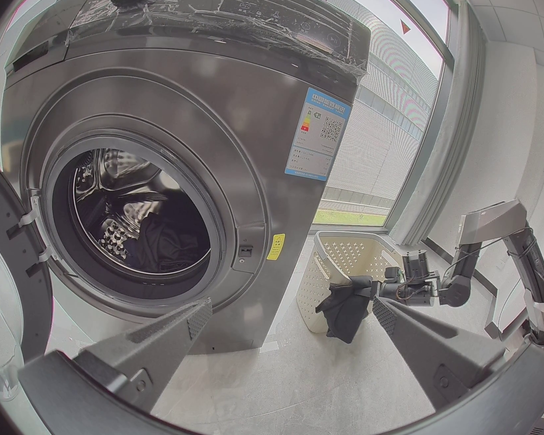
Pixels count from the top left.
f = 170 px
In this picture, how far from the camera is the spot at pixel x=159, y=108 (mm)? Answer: approx. 148mm
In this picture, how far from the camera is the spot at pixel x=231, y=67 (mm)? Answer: approx. 138mm
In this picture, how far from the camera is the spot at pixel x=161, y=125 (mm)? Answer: approx. 160mm
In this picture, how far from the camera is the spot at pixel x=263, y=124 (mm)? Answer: approx. 177mm
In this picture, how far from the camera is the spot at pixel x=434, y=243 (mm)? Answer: approx. 1511mm
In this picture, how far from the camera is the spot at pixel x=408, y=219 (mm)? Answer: approx. 1293mm
